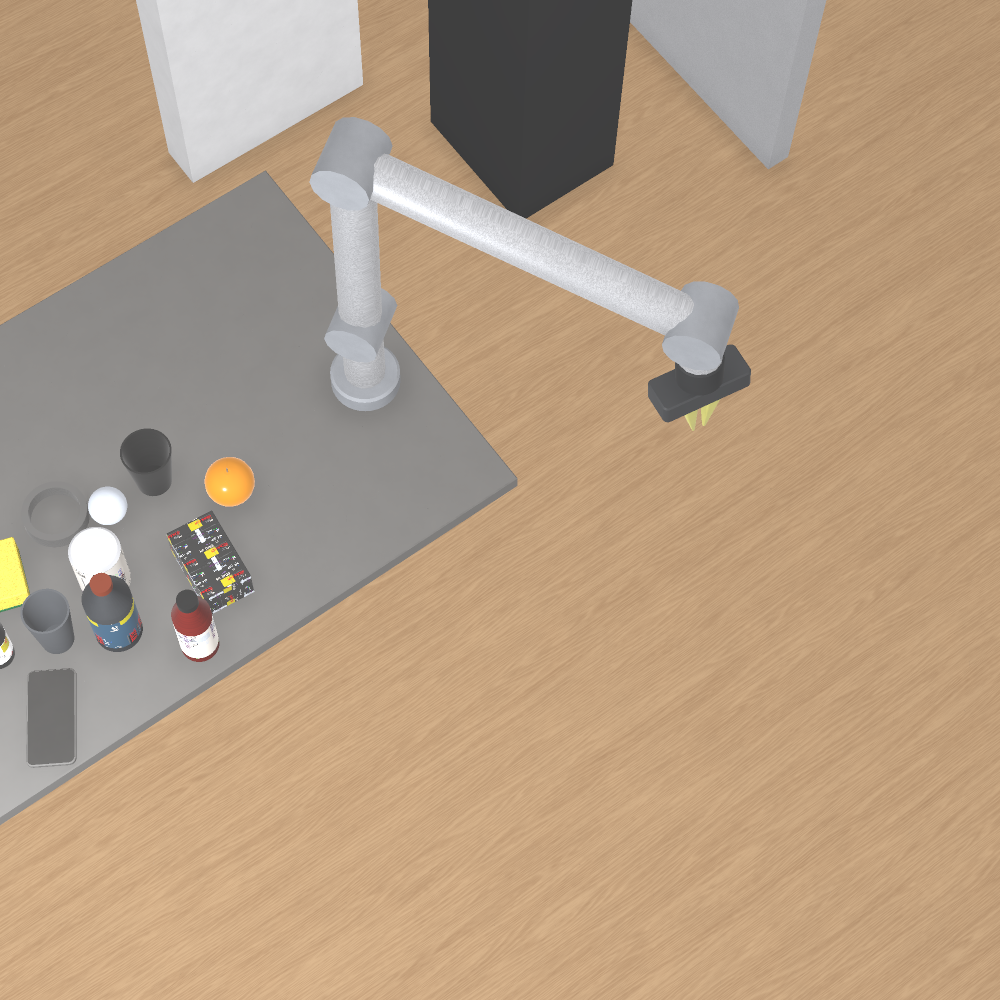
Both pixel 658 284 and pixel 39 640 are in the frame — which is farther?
pixel 39 640

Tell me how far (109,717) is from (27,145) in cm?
184.5

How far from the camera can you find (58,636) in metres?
2.937

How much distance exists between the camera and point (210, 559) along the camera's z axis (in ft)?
9.861

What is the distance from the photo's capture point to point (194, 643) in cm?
293.9

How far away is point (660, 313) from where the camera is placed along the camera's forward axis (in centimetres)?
273.1

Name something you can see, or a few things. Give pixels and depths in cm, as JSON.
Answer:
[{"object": "can", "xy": [97, 555], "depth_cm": 295.3}, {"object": "cup", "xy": [49, 620], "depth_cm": 300.6}]

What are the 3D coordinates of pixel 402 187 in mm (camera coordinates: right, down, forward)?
(-124, -396, 2663)

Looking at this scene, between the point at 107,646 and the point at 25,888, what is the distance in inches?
36.46

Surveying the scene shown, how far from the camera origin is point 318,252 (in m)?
3.303

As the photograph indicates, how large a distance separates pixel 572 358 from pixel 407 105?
27.69 inches

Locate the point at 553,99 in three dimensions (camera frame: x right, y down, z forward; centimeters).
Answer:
(10.3, -76.9, 403.5)

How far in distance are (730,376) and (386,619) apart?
4.200 ft

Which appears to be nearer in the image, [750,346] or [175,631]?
[175,631]

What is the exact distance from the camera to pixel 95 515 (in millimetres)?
3056

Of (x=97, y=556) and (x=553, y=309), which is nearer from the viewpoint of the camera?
(x=97, y=556)

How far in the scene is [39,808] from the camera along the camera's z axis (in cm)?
379.6

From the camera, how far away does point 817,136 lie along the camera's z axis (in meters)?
4.460
